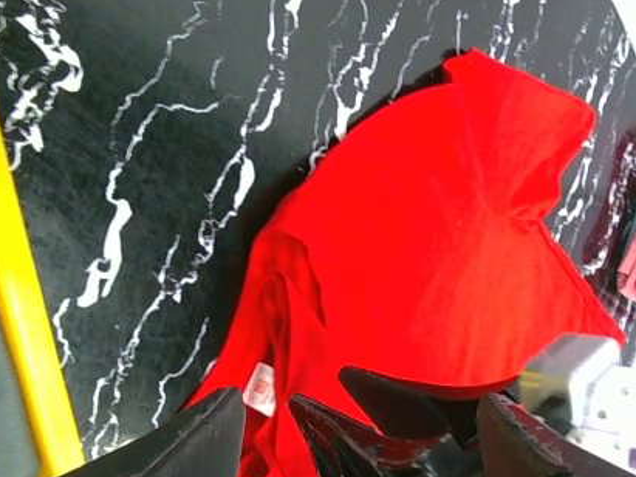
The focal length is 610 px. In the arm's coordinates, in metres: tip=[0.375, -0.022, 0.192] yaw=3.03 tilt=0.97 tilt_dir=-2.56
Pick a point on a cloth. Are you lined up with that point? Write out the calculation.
Cloth: at (412, 264)
Going straight down, the gripper lands at: (57, 280)
Error right in the picture ≈ 0.245 m
Error up in the picture ≈ -0.029 m, after correcting for the viewing angle (in raw pixels, the point is above the landing spot)
Picture right, in the arm's axes = (cos(yaw), sin(yaw)) = (cos(3.03), sin(3.03)) = (-0.994, 0.111)
Picture up, in the arm's axes = (-sin(yaw), cos(yaw)) = (-0.111, -0.994)
Move = error right · picture right + error up · picture up = 0.245 · (-0.994, 0.111) + (-0.029) · (-0.111, -0.994) = (-0.240, 0.056) m
New position = tip + move = (0.375, -0.022) + (-0.240, 0.056) = (0.135, 0.034) m
Distance to move = √((-0.240)² + 0.056²) = 0.246 m
Lined up (within 0.02 m)? 0.246 ≥ 0.02, so no
